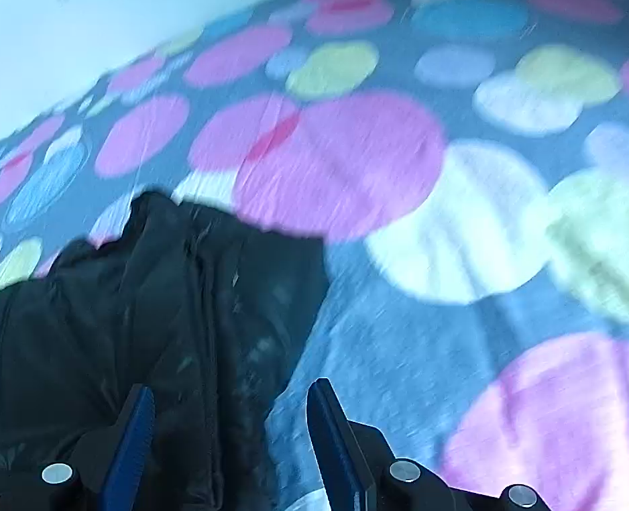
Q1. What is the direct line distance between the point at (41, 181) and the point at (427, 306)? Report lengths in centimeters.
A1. 53.0

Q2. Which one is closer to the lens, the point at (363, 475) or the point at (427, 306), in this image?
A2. point at (363, 475)

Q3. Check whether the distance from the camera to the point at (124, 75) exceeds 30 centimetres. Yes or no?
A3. Yes

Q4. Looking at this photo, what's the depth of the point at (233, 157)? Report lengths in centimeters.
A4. 34.9

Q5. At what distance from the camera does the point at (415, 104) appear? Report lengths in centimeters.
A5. 31.4

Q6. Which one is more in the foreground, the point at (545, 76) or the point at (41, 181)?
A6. point at (545, 76)

